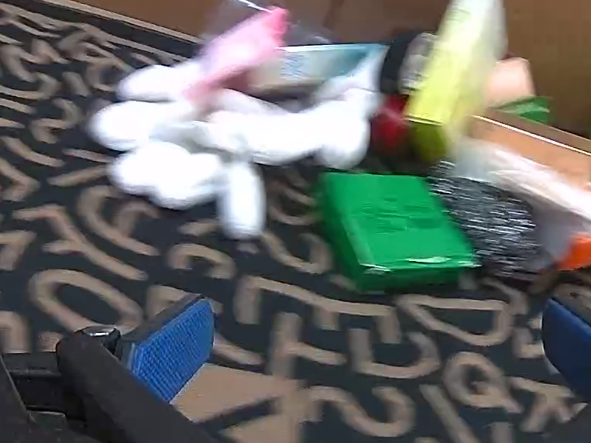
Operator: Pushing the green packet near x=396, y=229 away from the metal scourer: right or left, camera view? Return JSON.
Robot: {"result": "left"}
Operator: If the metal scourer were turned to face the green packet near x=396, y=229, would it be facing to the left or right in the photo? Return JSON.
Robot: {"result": "left"}
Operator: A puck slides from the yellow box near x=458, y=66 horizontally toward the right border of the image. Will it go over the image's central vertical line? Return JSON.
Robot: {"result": "no"}
